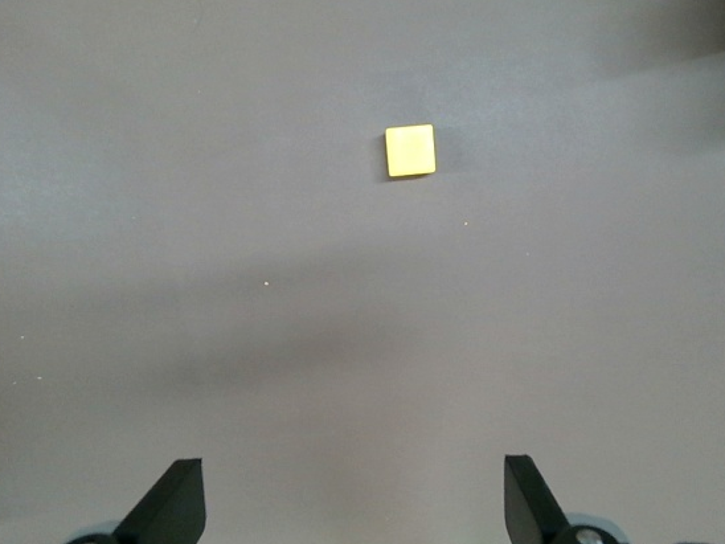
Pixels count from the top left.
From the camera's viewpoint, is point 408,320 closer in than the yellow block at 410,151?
no
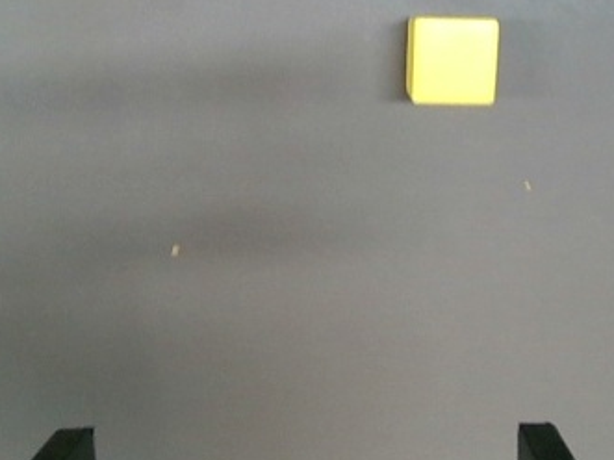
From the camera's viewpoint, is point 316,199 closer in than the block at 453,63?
no
